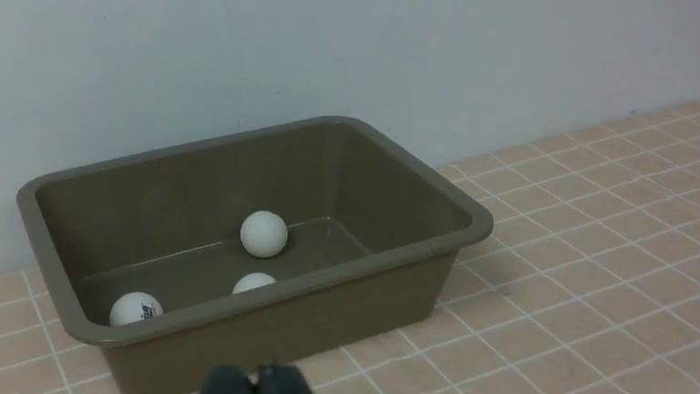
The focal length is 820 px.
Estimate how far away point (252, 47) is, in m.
0.69
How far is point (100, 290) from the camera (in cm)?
67.9
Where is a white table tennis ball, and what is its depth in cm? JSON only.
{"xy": [263, 228], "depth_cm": 69.6}
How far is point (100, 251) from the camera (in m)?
0.69
